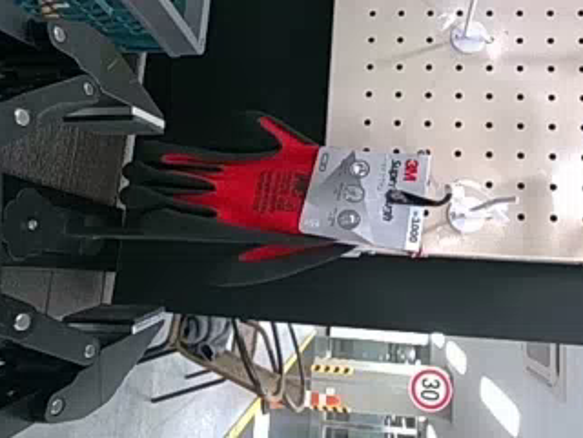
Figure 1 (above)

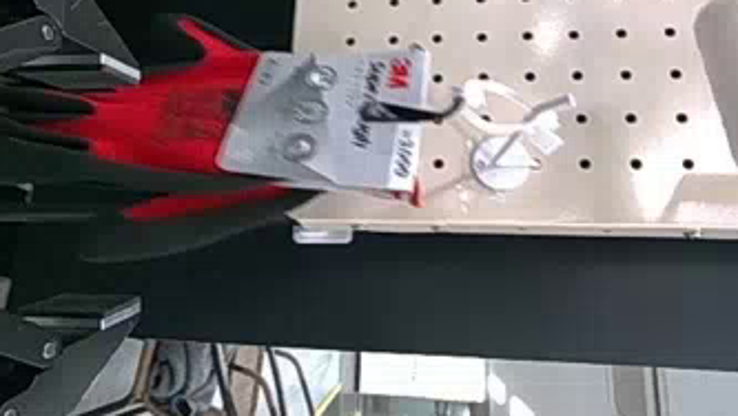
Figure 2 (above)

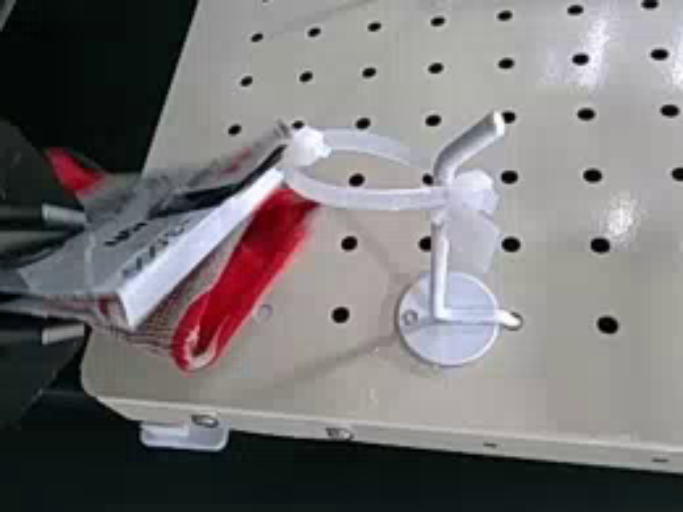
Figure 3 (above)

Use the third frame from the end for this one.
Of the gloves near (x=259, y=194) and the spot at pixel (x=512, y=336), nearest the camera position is the gloves near (x=259, y=194).
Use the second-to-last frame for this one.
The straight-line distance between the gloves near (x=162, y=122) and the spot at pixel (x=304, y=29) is 14 centimetres.
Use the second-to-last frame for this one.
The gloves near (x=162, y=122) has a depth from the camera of 22 centimetres.
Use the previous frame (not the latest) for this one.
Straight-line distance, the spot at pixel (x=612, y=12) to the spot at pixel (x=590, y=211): 13 centimetres.
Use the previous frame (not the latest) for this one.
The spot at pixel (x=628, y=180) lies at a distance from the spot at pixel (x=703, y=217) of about 4 centimetres.
